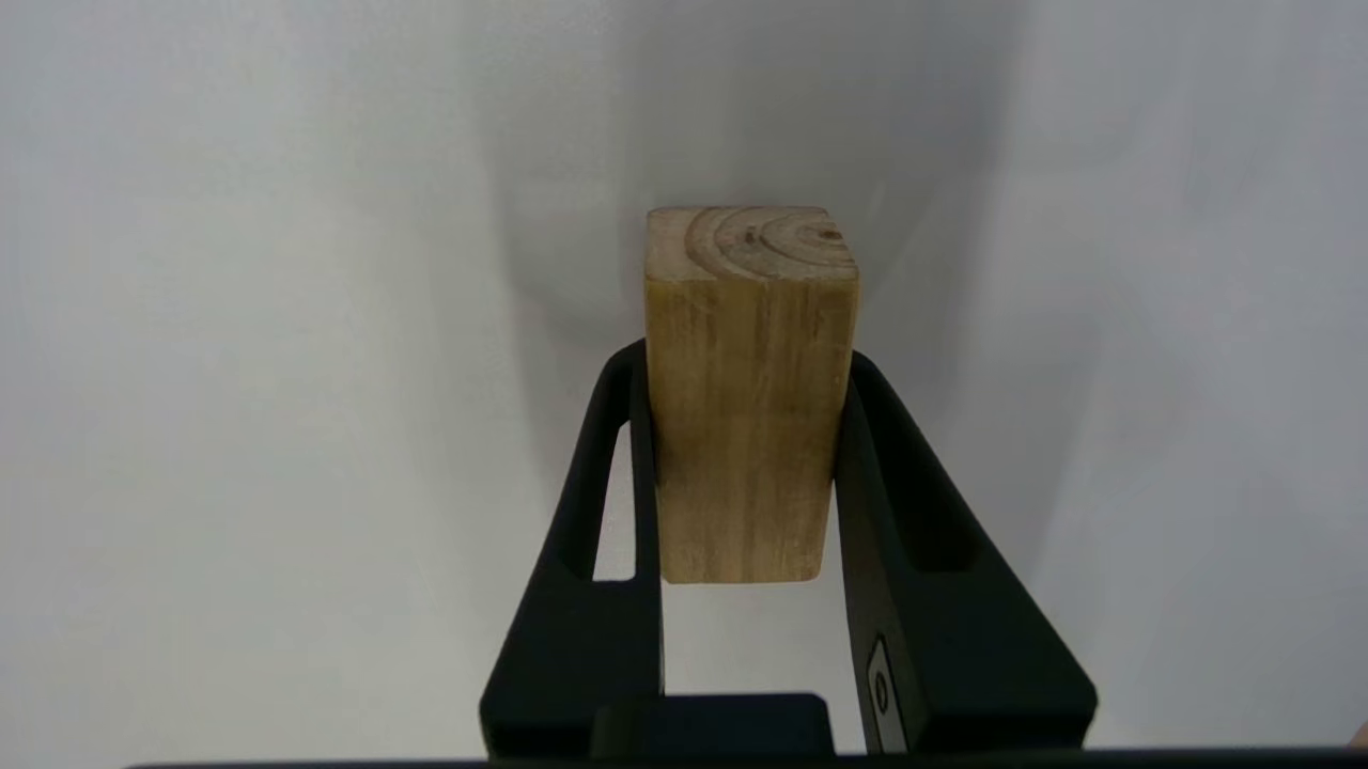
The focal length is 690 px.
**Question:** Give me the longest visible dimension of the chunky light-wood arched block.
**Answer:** 2.5 inches

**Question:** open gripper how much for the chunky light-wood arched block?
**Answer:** 1.1 inches

